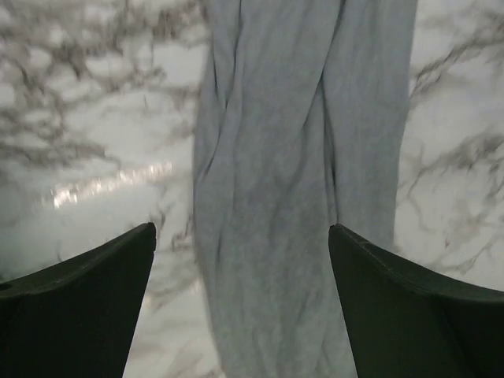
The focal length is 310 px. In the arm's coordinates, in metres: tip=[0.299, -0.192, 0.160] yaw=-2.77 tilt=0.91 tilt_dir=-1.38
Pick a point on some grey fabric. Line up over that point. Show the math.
Grey fabric: pixel (303, 106)
Spot straight below the gripper: (211, 214)
Error right in the picture ≈ 0.092 m
Error up in the picture ≈ 0.108 m
Picture right, in the arm's axes = (cos(yaw), sin(yaw)) = (cos(-2.77), sin(-2.77)) = (-0.932, -0.363)
Picture up, in the arm's axes = (-sin(yaw), cos(yaw)) = (0.363, -0.932)
Move = error right · picture right + error up · picture up = 0.092 · (-0.932, -0.363) + 0.108 · (0.363, -0.932) = (-0.047, -0.134) m
New position = tip + move = (0.299, -0.192) + (-0.047, -0.134) = (0.252, -0.326) m
Length of the move = √((-0.047)² + (-0.134)²) = 0.142 m
Lined up to begin with (within 0.02 m)? 0.142 ≥ 0.02, so no
